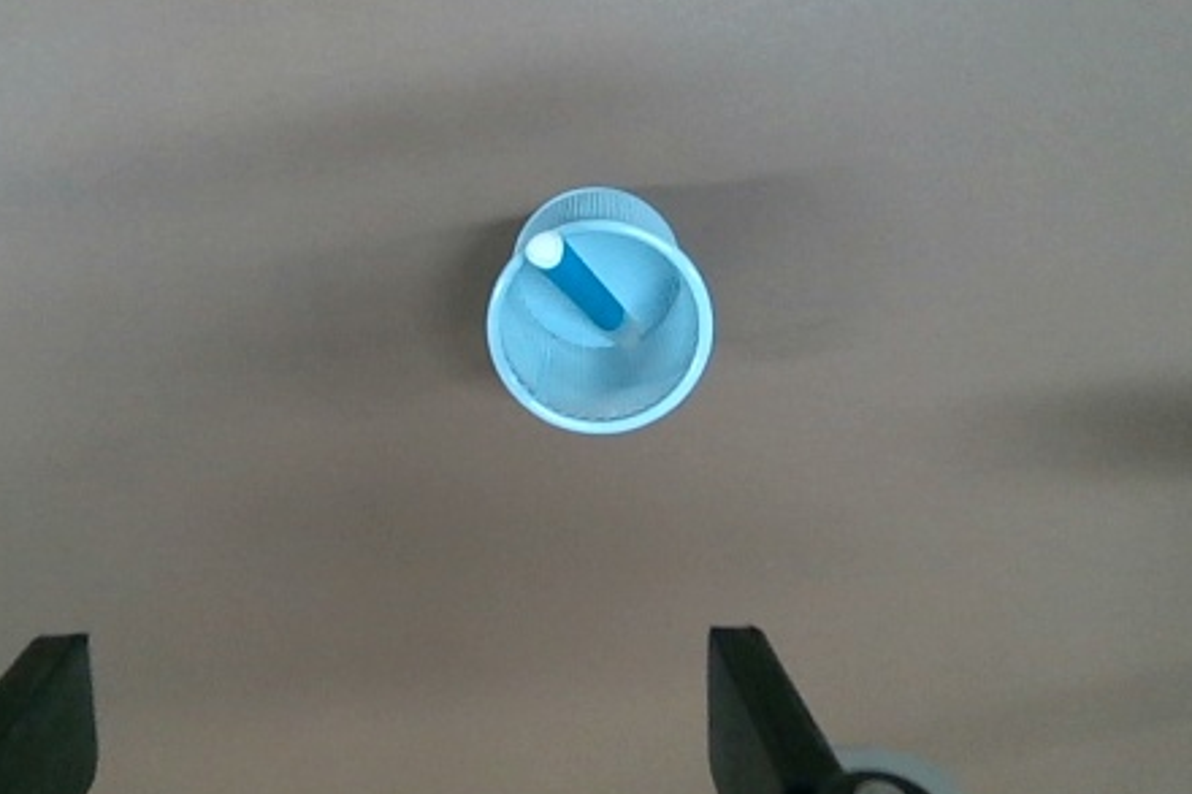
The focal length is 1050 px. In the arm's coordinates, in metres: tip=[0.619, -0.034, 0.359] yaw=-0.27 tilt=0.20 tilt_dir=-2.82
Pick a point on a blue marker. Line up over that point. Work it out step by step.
Blue marker: at (551, 253)
Spot straight below the gripper: (548, 264)
Error right in the picture ≈ 0.003 m
Error up in the picture ≈ 0.010 m
Picture right, in the arm's axes = (cos(yaw), sin(yaw)) = (cos(-0.27), sin(-0.27)) = (0.964, -0.267)
Picture up, in the arm's axes = (-sin(yaw), cos(yaw)) = (0.267, 0.964)
Move = error right × picture right + error up × picture up = 0.003 × (0.964, -0.267) + 0.010 × (0.267, 0.964) = (0.006, 0.009) m
New position = tip + move = (0.619, -0.034) + (0.006, 0.009) = (0.625, -0.025) m
Length of the move = √(0.006² + 0.009²) = 0.011 m
Lined up before moving (within 0.02 m)? 0.011 < 0.02, so yes
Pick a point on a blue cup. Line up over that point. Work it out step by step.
Blue cup: at (586, 375)
Spot straight below the gripper: (548, 264)
Error right in the picture ≈ 0.014 m
Error up in the picture ≈ -0.062 m
Picture right, in the arm's axes = (cos(yaw), sin(yaw)) = (cos(-0.27), sin(-0.27)) = (0.964, -0.267)
Picture up, in the arm's axes = (-sin(yaw), cos(yaw)) = (0.267, 0.964)
Move = error right × picture right + error up × picture up = 0.014 × (0.964, -0.267) + (-0.062) × (0.267, 0.964) = (-0.003, -0.064) m
New position = tip + move = (0.619, -0.034) + (-0.003, -0.064) = (0.616, -0.098) m
Length of the move = √((-0.003)² + (-0.064)²) = 0.064 m
Lined up before moving (within 0.02 m)? 0.064 ≥ 0.02, so no
